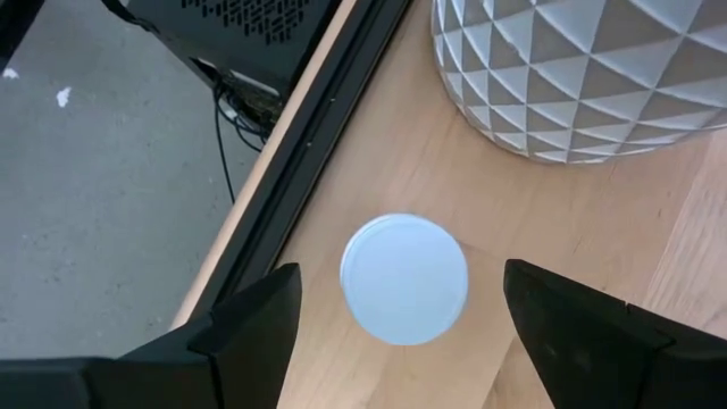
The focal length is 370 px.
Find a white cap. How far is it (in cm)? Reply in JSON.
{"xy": [402, 263], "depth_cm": 10.0}
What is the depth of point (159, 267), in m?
0.989
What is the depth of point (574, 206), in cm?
16.9
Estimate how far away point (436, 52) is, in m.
0.163
